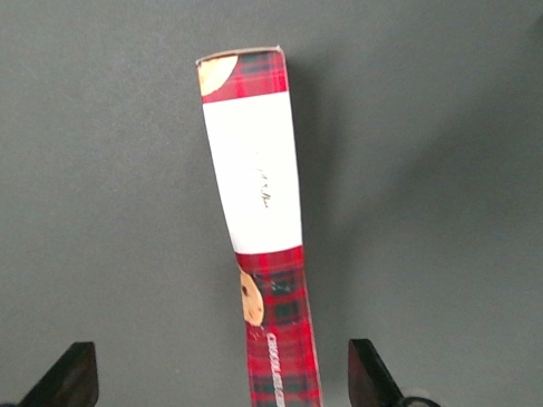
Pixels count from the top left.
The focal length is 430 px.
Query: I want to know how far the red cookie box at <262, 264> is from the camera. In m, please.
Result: About 0.223 meters
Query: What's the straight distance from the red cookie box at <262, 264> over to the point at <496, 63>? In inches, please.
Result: About 7.4 inches
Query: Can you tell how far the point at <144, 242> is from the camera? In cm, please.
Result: About 30.9 centimeters
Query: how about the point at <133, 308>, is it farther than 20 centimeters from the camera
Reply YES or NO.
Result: YES
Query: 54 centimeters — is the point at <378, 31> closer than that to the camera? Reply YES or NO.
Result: YES
